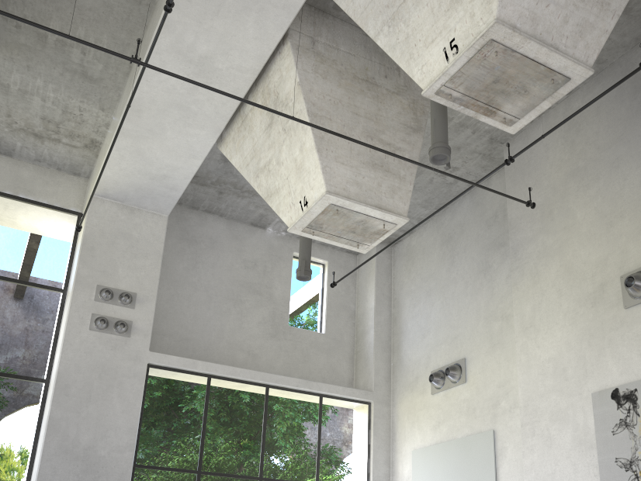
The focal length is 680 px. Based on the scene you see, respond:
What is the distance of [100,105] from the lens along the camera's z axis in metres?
11.6

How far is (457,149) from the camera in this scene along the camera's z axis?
12.1m

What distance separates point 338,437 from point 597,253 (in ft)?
108

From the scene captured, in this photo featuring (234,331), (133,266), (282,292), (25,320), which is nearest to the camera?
(133,266)

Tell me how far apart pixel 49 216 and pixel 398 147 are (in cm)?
2224

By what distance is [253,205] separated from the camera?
1411cm

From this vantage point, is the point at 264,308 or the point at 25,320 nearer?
the point at 264,308

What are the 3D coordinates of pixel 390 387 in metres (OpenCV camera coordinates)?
(1.45, 3.04, 13.86)

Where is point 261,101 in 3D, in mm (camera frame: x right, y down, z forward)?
(-815, -1908, 9799)

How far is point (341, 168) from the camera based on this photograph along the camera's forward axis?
8600 millimetres

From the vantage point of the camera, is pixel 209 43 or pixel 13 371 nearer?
pixel 209 43

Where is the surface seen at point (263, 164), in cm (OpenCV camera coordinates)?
(-79, -106, 980)

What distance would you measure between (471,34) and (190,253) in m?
8.82

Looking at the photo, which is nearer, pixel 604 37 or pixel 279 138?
pixel 604 37

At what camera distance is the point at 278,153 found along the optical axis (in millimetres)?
9390

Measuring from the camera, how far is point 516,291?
34.5 ft

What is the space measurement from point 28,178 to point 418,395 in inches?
329

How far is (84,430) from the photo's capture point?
10.9 meters

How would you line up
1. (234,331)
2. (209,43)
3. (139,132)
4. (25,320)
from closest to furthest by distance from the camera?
(209,43) → (139,132) → (234,331) → (25,320)

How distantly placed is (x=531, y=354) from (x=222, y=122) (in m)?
5.75

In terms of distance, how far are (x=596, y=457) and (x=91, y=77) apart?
9131 mm

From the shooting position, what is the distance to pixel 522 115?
7.04m

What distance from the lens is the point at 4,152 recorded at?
12912mm
